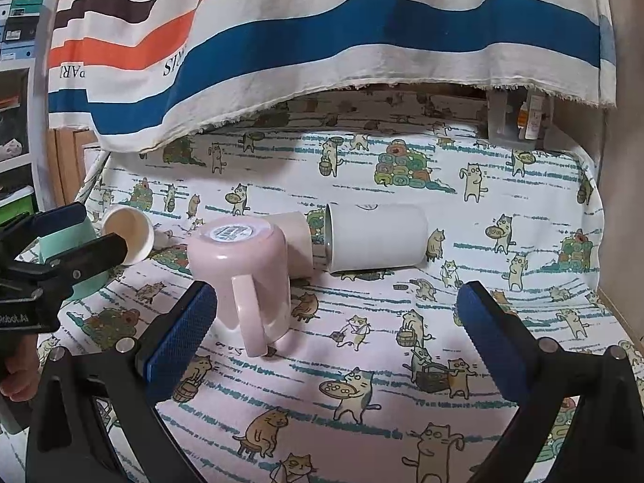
Which way would a fan aimed from the pink mug at the white cup push the air, left or right as seen by the camera? Answer in JSON.
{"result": "right"}
Which of the white cup or the pink mug would come nearer the other if slid leftward in the camera's view? Answer in JSON.
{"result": "the white cup"}
